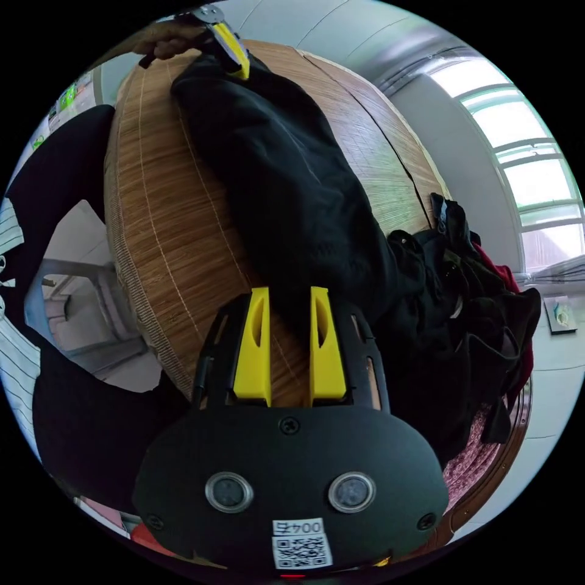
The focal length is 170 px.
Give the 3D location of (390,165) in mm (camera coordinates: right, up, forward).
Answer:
(284, 385, 357)

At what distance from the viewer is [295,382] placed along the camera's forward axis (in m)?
0.204

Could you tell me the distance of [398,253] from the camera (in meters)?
0.288

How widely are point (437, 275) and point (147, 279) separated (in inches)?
22.63

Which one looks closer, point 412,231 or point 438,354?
point 438,354

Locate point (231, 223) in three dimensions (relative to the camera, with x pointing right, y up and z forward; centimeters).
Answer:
(-6.9, 8.3, 17.2)

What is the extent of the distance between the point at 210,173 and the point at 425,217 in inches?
23.99

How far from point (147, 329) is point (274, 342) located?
0.460 ft

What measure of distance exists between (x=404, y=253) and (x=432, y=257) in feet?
0.619

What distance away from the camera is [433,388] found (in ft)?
0.548

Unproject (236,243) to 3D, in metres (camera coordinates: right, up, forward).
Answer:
(-0.062, 0.060, 0.176)

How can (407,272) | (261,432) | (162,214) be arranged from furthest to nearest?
(407,272) > (162,214) > (261,432)

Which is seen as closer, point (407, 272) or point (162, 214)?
point (162, 214)

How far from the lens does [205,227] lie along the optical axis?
6.25 inches

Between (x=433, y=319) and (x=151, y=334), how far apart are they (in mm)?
488

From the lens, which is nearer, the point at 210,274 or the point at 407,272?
the point at 210,274

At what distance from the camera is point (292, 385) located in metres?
0.202

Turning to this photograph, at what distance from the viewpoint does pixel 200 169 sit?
152 millimetres

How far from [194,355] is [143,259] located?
11.1 centimetres

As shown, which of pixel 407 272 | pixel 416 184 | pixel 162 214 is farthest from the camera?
pixel 416 184

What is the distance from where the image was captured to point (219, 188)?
0.163m

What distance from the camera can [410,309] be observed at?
24.7cm
